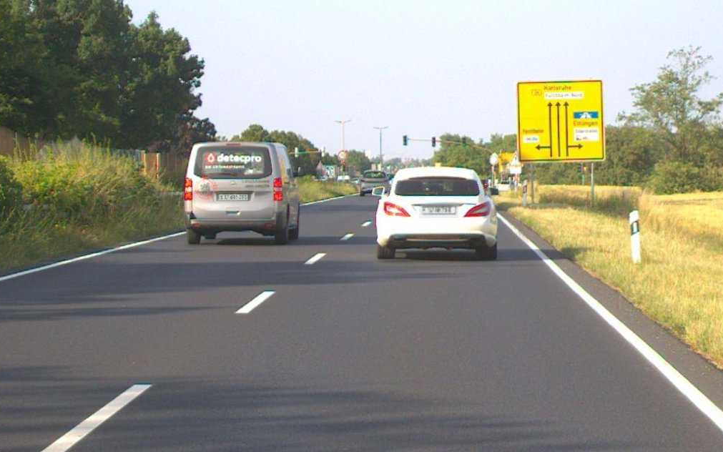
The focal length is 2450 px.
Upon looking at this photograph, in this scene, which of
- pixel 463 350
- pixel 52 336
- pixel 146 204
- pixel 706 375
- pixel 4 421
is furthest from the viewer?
pixel 146 204

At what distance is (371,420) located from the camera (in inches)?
570

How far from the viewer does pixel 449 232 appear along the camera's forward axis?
119ft

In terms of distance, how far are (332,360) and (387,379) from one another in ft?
5.50

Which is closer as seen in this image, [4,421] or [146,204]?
[4,421]

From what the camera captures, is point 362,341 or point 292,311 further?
point 292,311

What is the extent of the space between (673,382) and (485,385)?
4.27 ft

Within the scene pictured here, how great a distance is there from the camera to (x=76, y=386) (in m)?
16.5

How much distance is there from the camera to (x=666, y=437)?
13639mm

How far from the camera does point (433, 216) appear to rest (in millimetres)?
36237

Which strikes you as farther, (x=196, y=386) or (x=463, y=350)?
(x=463, y=350)

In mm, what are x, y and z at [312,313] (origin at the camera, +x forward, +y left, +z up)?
(24478, 488, -871)

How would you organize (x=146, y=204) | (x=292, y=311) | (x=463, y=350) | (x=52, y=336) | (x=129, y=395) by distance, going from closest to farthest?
(x=129, y=395)
(x=463, y=350)
(x=52, y=336)
(x=292, y=311)
(x=146, y=204)

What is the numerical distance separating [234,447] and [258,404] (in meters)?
2.22

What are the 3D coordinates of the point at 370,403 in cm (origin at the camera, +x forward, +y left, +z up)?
(1561, -5, -112)

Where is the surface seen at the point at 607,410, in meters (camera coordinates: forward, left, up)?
(15.06, -1.52, -1.13)

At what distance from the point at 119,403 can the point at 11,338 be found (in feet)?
19.8

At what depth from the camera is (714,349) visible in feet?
64.7

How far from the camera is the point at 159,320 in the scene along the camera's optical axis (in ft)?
76.3

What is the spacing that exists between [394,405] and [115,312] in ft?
31.5

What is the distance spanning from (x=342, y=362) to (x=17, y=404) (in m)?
4.01

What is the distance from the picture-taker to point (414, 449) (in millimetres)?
12951

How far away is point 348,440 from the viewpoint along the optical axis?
13.6 m
